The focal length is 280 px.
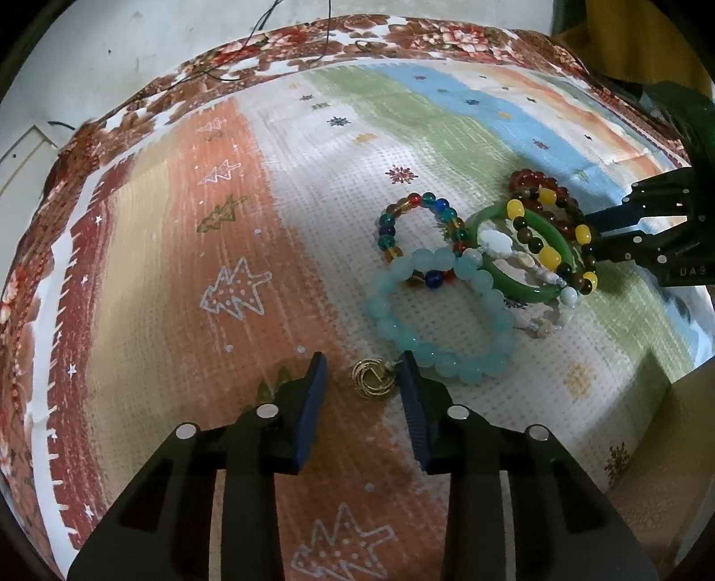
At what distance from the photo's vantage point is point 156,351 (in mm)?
121

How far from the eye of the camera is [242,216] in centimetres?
16.8

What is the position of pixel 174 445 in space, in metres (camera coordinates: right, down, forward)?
(-0.052, 0.042, 0.054)

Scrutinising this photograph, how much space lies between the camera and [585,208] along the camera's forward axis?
0.171 m

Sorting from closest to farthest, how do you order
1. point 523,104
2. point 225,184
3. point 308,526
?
point 308,526, point 225,184, point 523,104

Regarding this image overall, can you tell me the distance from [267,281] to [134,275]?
11.9cm

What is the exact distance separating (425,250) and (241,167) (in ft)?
0.573

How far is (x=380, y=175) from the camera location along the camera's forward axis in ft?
0.608

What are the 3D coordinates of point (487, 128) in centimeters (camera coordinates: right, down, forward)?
(13.4, -17.8, 23.2)

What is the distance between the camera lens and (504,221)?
0.529 ft

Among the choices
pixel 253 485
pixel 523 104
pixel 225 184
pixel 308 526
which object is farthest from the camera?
pixel 523 104

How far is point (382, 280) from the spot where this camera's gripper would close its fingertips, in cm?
4.4

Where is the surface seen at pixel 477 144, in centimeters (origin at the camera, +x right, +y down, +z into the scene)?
(10.8, -14.3, 21.5)

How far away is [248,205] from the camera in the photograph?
174mm

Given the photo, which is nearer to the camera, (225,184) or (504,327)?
(504,327)

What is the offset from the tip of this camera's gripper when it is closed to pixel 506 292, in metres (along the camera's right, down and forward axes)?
(0.077, -0.036, 0.001)

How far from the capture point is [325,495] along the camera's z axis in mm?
87

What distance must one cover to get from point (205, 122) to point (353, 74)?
0.238 meters

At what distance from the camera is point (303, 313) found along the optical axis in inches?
5.15

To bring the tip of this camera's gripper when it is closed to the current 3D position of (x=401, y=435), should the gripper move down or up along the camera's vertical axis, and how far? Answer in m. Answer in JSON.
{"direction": "down", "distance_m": 0.022}

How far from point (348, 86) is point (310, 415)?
1.309 feet

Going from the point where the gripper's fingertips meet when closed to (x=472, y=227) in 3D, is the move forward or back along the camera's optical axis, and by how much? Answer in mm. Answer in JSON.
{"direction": "forward", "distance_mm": 25}

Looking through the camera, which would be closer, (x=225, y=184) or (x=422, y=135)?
(x=225, y=184)

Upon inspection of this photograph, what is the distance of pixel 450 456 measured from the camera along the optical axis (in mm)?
63

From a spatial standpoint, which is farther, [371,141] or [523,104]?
[523,104]

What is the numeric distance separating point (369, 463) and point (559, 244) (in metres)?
0.169

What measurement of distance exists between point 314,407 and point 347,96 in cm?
34.6
